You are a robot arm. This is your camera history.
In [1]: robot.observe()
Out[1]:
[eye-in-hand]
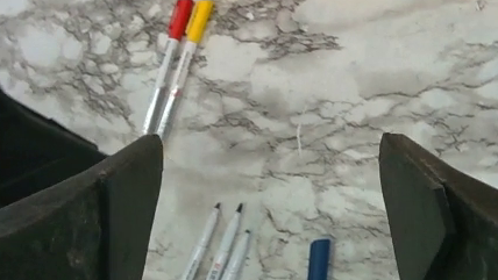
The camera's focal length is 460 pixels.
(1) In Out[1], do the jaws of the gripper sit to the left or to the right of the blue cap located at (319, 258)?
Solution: Left.
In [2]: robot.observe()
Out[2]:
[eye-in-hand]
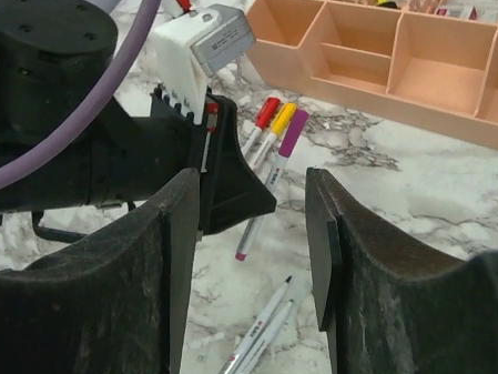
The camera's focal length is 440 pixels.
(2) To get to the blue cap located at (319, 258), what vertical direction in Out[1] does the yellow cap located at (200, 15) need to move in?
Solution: Down.
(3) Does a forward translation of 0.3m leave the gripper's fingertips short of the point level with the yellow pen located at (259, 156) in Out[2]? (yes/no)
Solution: No.
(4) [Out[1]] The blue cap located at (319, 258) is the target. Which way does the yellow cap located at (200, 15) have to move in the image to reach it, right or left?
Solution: Right.
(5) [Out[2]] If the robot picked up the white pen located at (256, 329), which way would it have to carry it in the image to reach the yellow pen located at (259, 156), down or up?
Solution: Up.
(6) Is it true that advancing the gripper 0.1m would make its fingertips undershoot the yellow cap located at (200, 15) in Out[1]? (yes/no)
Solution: Yes.
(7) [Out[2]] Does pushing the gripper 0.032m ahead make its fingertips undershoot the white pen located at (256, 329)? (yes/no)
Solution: No.
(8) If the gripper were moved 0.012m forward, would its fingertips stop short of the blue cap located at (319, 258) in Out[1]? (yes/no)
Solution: Yes.
